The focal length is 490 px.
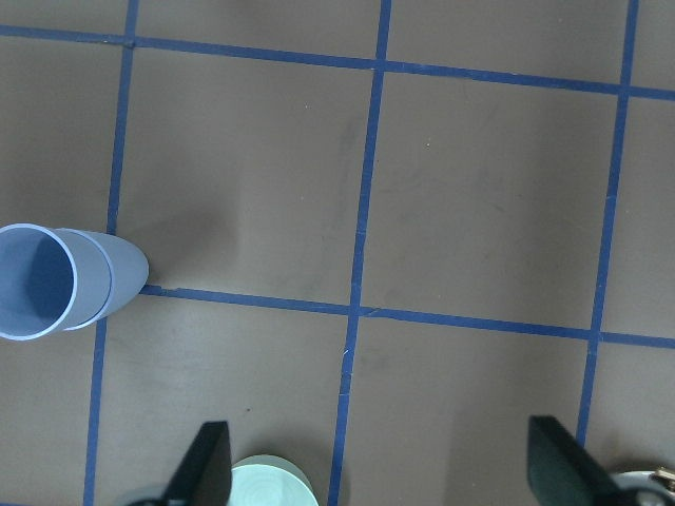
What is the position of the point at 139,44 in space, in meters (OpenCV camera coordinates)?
(-0.193, -0.201, 0.472)

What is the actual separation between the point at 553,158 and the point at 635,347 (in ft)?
0.667

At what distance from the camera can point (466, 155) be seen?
0.474 m

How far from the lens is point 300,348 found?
48.6cm

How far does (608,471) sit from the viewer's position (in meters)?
0.489

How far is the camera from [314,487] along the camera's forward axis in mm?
493

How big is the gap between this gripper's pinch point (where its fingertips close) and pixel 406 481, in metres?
0.377

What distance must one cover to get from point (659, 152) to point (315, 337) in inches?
14.94

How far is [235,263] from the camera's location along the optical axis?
1.582 feet

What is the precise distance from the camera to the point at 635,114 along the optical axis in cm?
47.1

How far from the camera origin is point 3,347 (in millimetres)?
489

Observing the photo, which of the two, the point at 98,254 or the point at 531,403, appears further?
the point at 531,403

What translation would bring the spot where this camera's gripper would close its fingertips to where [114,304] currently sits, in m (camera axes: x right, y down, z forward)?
(-0.195, -0.016, 0.238)

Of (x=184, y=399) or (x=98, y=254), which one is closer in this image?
(x=98, y=254)

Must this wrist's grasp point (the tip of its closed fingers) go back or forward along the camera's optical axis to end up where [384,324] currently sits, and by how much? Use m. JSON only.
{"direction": "forward", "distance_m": 0.324}

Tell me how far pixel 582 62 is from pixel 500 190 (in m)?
0.144

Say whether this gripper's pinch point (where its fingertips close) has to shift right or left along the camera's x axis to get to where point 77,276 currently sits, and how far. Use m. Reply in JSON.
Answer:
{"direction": "left", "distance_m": 0.190}

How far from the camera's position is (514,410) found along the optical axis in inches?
19.17

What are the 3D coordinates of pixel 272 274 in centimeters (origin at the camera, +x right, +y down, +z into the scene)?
(-6.6, 2.1, 48.2)

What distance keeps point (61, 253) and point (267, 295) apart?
0.183 metres

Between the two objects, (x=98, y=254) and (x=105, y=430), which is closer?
(x=98, y=254)

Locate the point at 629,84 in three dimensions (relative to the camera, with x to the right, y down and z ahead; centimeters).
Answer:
(27.8, -16.2, 46.9)

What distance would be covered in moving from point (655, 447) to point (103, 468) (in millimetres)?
555

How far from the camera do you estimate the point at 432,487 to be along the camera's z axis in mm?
492

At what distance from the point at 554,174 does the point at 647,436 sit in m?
0.278
